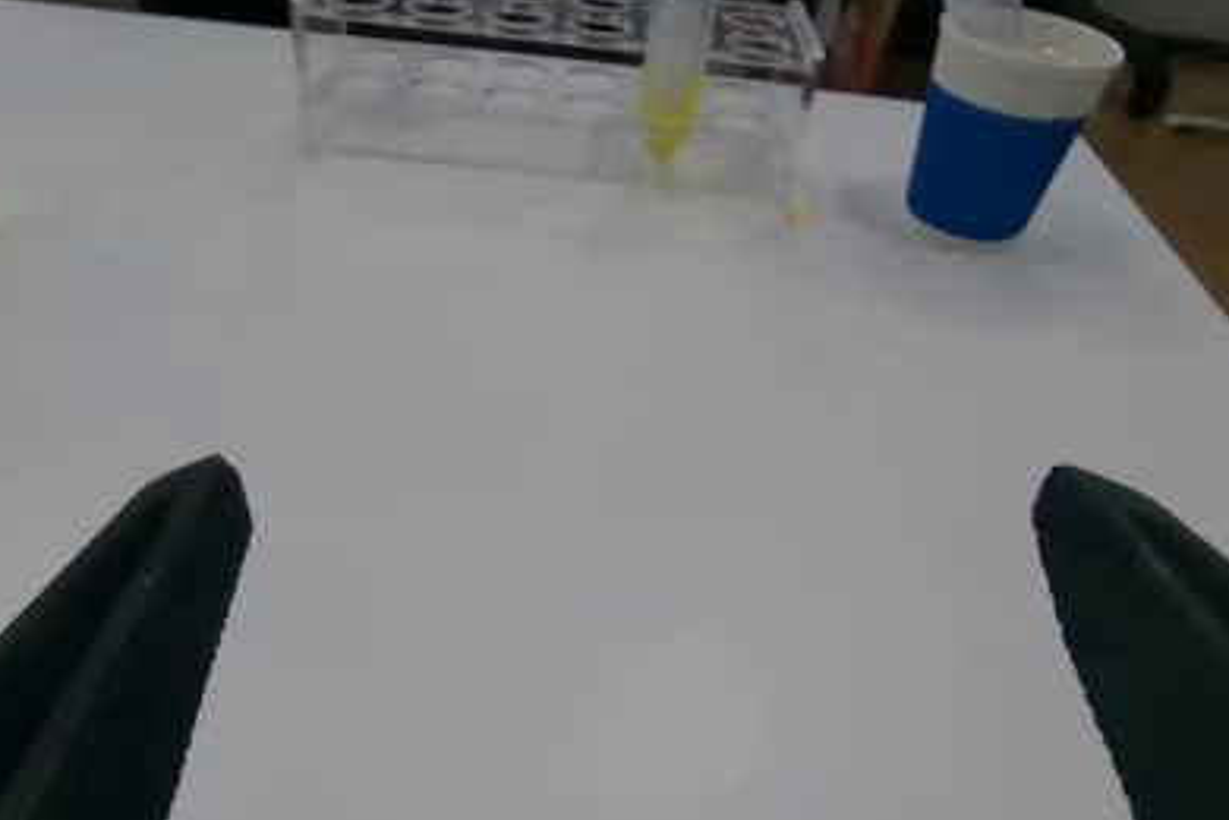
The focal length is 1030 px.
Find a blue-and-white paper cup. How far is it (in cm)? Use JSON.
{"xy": [1019, 77], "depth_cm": 42.6}
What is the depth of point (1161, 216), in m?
2.260
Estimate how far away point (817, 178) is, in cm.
53.3
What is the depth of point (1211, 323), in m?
0.458
